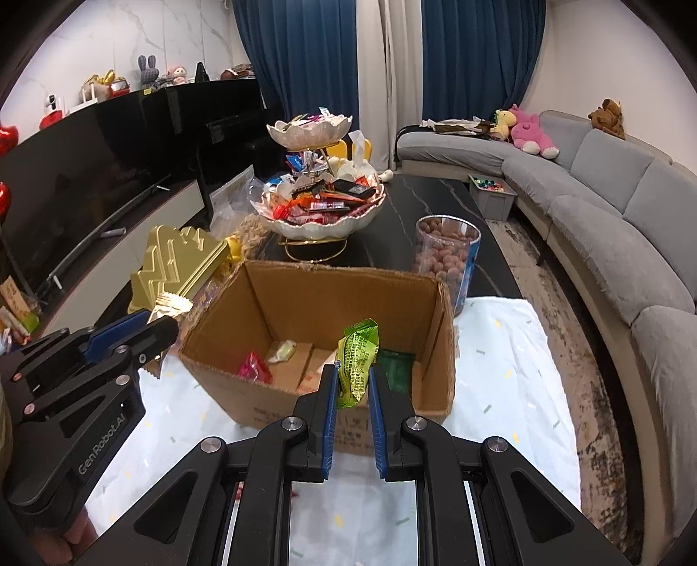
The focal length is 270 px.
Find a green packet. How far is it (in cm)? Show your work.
Pixel: (359, 345)
Edge pixels: (348, 407), (362, 321)
Span in pixels = √((362 − 348)² + (407 − 321)²) = 87 px
Real span ≈ 4.0 cm
Depth = focal length × real span ÷ span in pixels = 270 × 4.0 ÷ 87 = 12.4 cm
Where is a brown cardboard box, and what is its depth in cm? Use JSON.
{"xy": [267, 303], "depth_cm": 33.6}
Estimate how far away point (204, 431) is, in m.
0.287
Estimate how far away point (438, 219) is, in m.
0.395
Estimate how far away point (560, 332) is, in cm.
83.1
